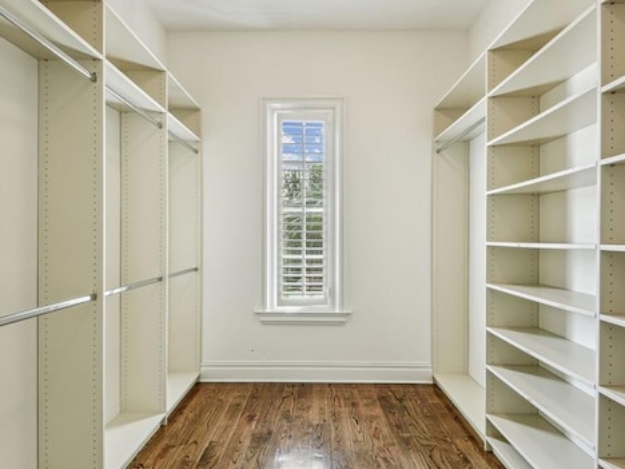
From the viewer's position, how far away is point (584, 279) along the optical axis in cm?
229

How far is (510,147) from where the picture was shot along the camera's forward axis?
2.63 metres

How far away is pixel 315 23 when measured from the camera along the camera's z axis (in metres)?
3.61

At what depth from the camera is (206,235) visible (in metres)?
3.79

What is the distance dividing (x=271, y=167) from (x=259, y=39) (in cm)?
105

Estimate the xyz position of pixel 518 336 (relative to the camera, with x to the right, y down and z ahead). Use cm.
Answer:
(109, 54, 244)

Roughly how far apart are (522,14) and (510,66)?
0.47m

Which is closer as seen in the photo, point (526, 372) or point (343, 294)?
point (526, 372)

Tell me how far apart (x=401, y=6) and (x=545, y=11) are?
1.48 metres

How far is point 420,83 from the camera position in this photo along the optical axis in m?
3.76

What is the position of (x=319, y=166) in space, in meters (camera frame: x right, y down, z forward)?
(0.06, -0.57, 3.85)

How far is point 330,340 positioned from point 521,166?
6.55 feet

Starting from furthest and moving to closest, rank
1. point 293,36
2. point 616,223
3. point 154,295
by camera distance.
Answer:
point 293,36
point 154,295
point 616,223

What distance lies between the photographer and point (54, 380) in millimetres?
2034

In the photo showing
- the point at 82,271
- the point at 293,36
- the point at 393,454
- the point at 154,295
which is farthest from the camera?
the point at 293,36

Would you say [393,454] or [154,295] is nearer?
[393,454]

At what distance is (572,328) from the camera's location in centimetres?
239

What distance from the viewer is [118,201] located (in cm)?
291

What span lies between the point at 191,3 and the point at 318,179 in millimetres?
1610

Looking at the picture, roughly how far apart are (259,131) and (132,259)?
58.8 inches

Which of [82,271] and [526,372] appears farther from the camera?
[526,372]

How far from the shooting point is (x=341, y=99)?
3.76 meters

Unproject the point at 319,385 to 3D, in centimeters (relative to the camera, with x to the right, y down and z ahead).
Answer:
(6, 121, 370)
